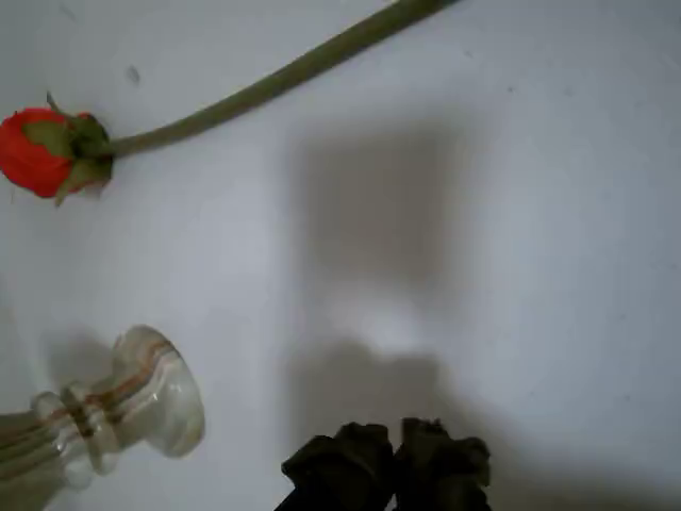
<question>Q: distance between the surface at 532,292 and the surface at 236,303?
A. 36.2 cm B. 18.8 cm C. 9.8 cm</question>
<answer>C</answer>
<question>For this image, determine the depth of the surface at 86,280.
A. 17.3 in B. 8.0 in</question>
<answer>B</answer>
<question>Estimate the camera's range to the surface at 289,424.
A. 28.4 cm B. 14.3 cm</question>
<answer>B</answer>
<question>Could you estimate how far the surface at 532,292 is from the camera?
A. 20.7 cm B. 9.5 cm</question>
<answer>B</answer>
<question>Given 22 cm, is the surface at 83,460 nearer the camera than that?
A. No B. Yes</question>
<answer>B</answer>
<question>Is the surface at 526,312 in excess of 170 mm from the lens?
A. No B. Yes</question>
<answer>A</answer>
